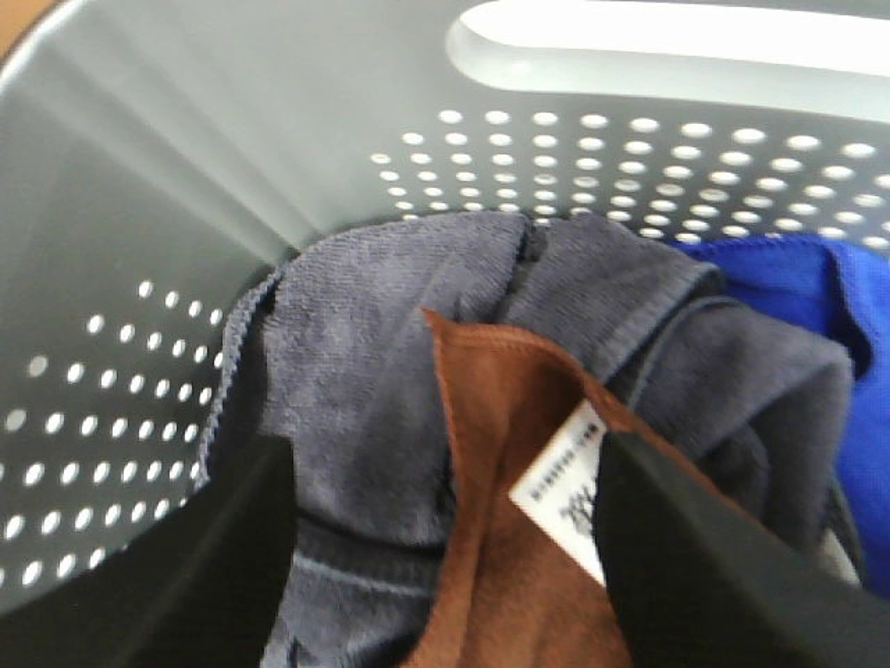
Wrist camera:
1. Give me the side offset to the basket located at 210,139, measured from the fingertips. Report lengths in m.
It's 0.048 m left.
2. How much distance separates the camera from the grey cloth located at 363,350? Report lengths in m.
Looks like 0.184 m.
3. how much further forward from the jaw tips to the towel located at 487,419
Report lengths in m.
Still 0.031 m.
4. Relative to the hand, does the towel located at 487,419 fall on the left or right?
The towel located at 487,419? right.
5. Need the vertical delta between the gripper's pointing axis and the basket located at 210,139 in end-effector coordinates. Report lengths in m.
Target offset 0.053 m up.
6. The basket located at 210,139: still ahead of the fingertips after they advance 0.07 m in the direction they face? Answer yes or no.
no
